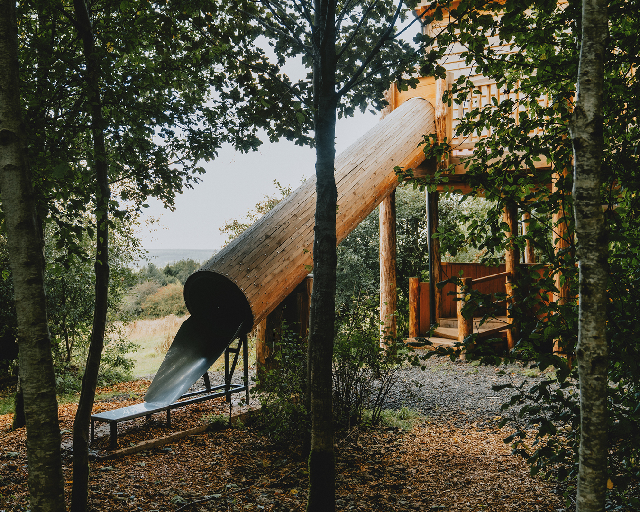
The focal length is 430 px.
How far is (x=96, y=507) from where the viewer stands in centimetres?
304

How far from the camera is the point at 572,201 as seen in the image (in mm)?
1879

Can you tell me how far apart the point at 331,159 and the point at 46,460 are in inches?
87.8

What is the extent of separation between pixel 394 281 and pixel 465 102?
3.90 meters

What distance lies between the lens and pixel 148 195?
3.93 metres

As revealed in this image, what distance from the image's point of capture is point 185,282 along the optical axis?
198 inches

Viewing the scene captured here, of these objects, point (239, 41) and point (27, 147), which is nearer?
point (27, 147)

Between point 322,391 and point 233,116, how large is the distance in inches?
103

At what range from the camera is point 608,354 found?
143 centimetres

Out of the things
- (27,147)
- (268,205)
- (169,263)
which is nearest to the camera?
(27,147)

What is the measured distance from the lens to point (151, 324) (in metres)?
17.9

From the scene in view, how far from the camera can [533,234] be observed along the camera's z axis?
6.64 feet

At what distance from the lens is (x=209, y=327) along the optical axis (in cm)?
555

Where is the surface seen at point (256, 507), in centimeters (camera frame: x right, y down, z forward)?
(-45, 180, 308)

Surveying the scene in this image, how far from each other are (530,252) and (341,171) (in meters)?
8.80

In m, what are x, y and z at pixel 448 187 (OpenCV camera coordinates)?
(0.77, -0.40, 2.56)

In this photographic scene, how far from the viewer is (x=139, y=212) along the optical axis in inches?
153

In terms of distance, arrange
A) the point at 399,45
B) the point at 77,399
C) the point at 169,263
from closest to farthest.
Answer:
the point at 399,45 < the point at 77,399 < the point at 169,263

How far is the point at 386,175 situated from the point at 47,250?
6.34 metres

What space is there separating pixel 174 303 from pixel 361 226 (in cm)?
1221

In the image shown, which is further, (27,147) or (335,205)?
(335,205)

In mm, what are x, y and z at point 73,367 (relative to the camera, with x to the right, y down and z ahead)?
(-5329, 2411, 9281)
